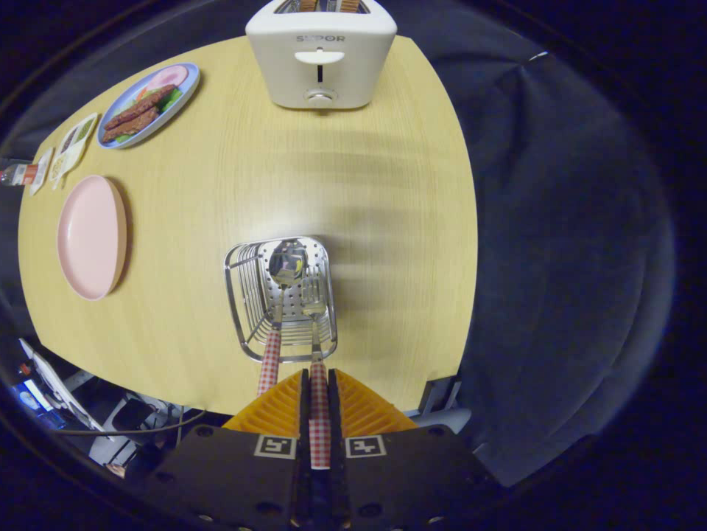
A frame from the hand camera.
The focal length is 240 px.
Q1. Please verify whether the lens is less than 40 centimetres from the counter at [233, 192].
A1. Yes

